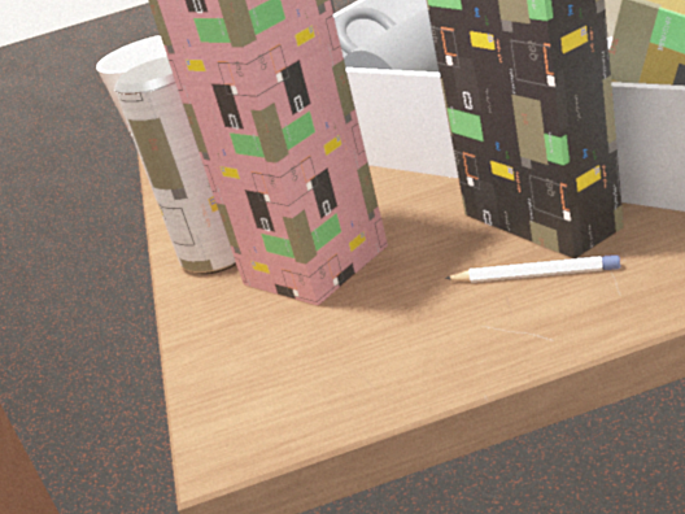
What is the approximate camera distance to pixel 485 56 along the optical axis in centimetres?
48.1

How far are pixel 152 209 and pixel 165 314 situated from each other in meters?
0.164

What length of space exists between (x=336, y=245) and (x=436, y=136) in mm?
135

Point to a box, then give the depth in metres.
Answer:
(270, 109), 0.463 metres

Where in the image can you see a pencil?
(539,269)

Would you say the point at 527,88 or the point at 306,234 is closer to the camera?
the point at 527,88

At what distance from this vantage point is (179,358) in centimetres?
50.5

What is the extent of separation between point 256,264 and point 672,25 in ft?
0.898

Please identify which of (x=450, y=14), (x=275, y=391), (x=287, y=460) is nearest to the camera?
(x=287, y=460)

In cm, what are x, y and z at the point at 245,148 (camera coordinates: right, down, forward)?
(-5.3, -5.9, 48.3)

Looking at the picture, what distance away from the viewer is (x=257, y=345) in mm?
499

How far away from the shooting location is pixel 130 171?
9.104ft

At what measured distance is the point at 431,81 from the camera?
588mm

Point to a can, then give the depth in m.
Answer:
(174, 166), 0.538 m

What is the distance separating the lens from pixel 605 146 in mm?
484

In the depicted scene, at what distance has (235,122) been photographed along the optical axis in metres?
0.477

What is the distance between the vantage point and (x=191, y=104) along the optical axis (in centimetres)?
49.4

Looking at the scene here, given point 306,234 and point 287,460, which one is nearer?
point 287,460

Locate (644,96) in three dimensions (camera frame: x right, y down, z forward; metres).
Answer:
(0.166, -0.088, 0.496)

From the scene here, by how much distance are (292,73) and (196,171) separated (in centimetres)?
10.6
